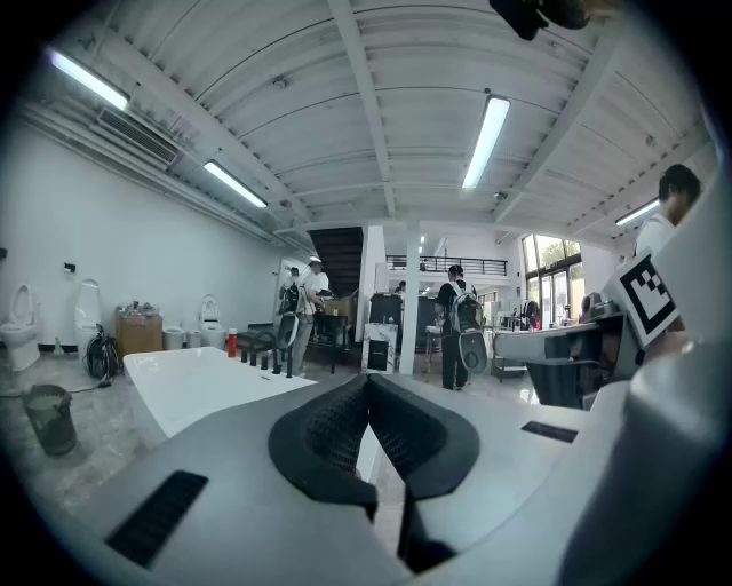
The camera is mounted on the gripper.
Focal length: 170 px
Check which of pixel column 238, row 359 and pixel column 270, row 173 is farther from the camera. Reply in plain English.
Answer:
Pixel column 270, row 173 is farther.
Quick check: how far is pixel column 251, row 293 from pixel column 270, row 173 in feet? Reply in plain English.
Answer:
I'd say 11.9 ft.
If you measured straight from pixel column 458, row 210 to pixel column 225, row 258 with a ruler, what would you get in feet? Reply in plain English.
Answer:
Estimated: 19.8 ft.
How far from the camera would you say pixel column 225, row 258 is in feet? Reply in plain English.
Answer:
About 12.7 ft.
